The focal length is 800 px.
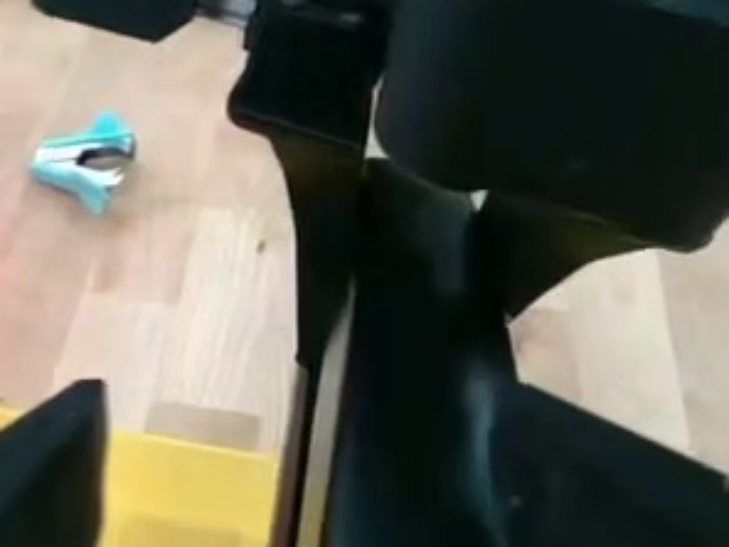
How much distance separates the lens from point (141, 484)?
289 mm

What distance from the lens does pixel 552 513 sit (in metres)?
0.094

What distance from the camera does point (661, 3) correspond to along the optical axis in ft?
0.287

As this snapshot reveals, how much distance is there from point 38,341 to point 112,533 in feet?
0.319

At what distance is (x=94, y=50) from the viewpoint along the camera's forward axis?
0.460 m

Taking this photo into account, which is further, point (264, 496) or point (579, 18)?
point (264, 496)

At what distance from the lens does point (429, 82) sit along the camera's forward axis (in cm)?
9.8

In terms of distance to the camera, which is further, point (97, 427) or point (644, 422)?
point (644, 422)

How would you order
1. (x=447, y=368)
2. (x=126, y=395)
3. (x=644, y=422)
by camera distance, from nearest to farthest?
(x=447, y=368) → (x=126, y=395) → (x=644, y=422)

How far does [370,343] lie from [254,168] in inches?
11.67

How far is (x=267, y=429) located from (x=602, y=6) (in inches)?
11.06

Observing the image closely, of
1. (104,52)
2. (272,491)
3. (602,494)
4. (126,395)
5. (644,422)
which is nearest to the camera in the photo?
(602,494)

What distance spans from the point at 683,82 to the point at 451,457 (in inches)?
2.51

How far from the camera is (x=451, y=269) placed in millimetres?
166

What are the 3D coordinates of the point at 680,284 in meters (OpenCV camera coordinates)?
(0.152, 0.005, 0.425)

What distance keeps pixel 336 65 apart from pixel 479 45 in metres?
0.067

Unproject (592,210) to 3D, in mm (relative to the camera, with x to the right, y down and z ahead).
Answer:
(28, -8, 106)

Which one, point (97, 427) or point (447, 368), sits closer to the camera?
point (97, 427)

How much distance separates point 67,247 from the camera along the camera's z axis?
379mm

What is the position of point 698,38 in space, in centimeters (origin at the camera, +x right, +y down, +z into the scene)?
(3.4, -2.4, 8.9)

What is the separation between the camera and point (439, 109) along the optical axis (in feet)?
0.325

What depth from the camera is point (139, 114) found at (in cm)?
43.7
